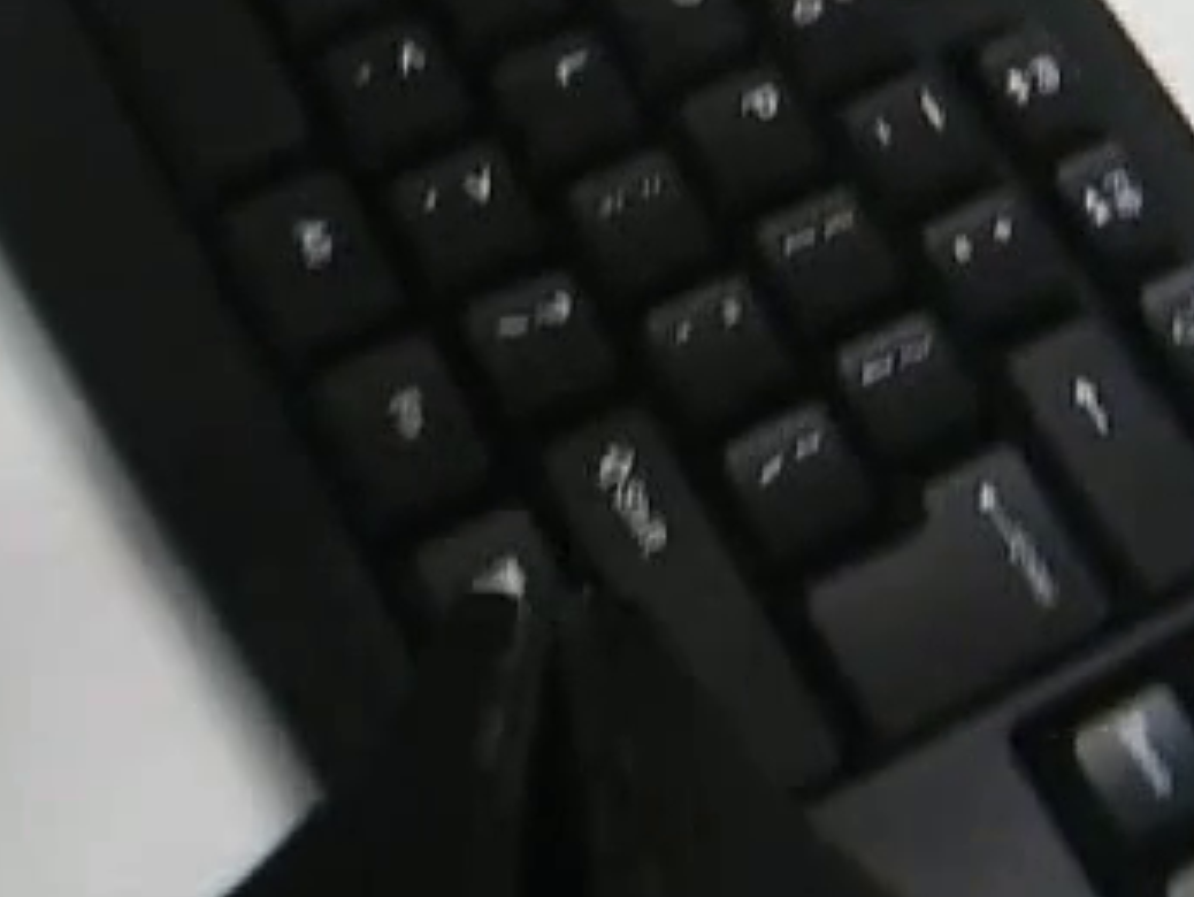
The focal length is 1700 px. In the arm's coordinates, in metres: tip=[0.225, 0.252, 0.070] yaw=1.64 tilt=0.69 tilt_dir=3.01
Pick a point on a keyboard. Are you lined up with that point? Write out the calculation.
Keyboard: pixel (540, 122)
Going straight down, the gripper lands at: (423, 833)
Error right in the picture ≈ 0.011 m
Error up in the picture ≈ 0.084 m
Picture right, in the arm's axes = (cos(yaw), sin(yaw)) = (cos(1.64), sin(1.64)) = (-0.069, 0.998)
Picture up, in the arm's axes = (-sin(yaw), cos(yaw)) = (-0.998, -0.069)
Move = error right × picture right + error up × picture up = 0.011 × (-0.069, 0.998) + 0.084 × (-0.998, -0.069) = (-0.085, 0.005) m
New position = tip + move = (0.225, 0.252) + (-0.085, 0.005) = (0.140, 0.257) m
Distance to move = √((-0.085)² + 0.005²) = 0.085 m
Lined up (within 0.02 m)? 0.085 ≥ 0.02, so no
